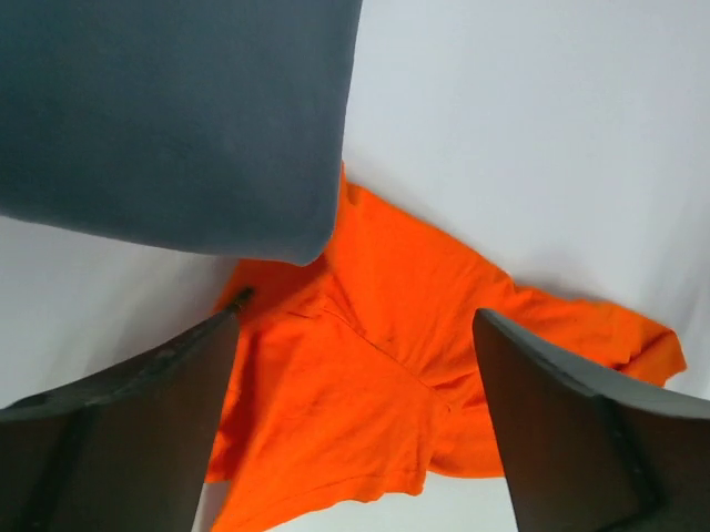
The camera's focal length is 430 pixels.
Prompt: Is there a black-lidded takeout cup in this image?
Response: no

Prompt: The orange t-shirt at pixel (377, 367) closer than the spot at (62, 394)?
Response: no

